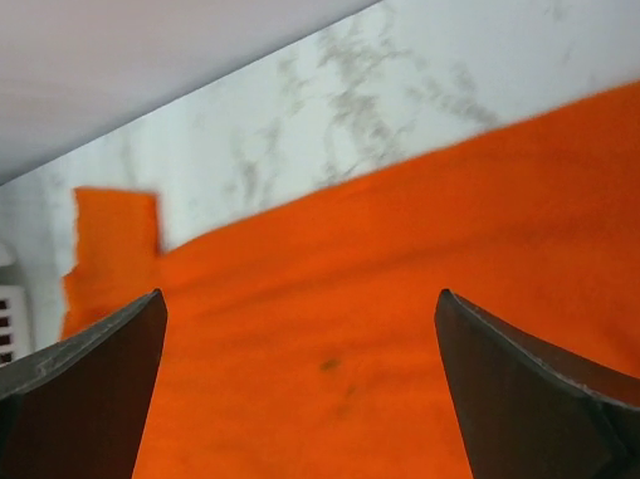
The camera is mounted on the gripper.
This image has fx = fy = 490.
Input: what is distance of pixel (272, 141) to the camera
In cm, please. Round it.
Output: Close to 35 cm.
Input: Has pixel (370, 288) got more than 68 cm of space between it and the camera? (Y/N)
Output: N.
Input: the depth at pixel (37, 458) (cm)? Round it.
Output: 8 cm or so.
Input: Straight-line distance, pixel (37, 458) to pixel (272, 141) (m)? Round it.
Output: About 0.29 m, straight-line.
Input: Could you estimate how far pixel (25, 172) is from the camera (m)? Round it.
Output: Estimated at 0.64 m.
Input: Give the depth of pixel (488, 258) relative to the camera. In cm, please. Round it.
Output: Depth: 25 cm.
